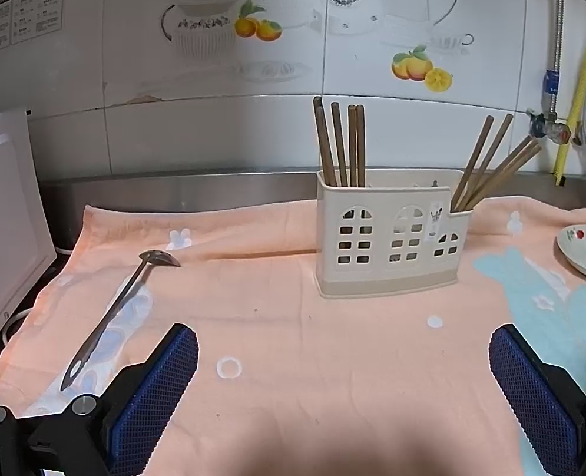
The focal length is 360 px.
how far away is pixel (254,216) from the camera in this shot Approximately 0.518 m.
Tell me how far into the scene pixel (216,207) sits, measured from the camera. Approximately 0.523 m.
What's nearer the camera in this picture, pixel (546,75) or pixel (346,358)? Pixel (346,358).
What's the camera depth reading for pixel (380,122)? Approximately 0.504 m.
